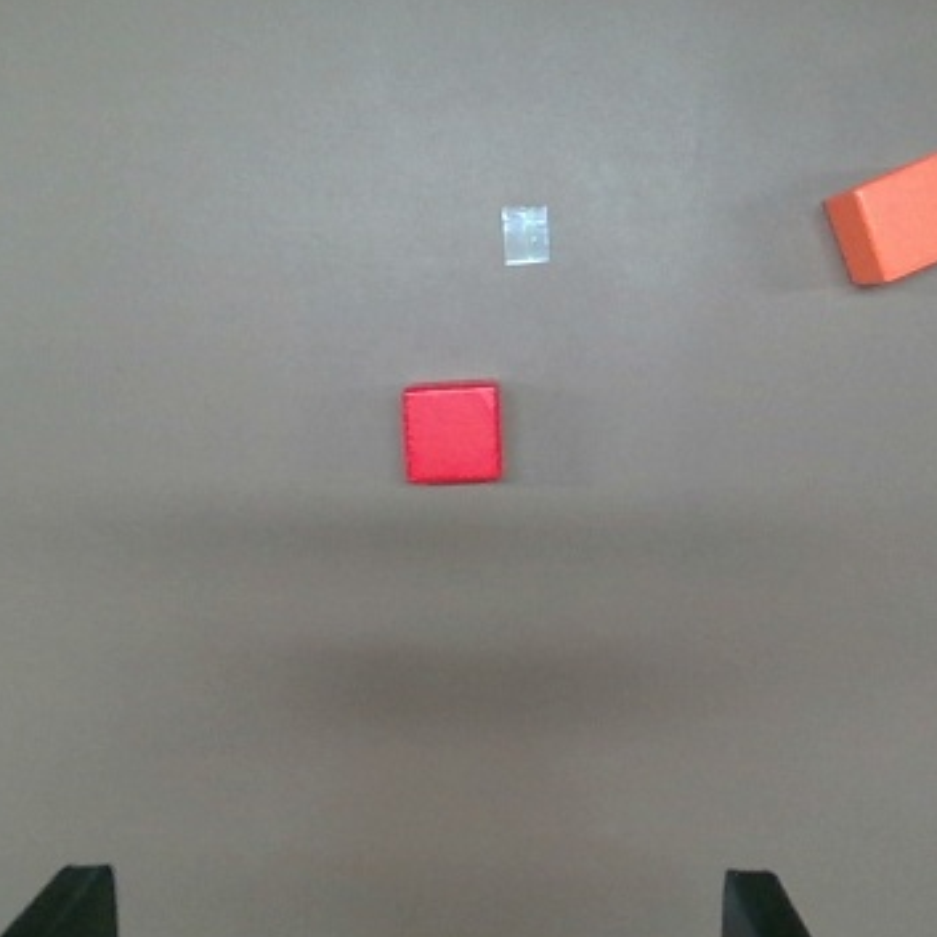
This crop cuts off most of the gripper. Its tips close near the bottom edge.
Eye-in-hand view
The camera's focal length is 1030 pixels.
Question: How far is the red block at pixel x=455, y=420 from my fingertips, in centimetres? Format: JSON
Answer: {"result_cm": 37.9}

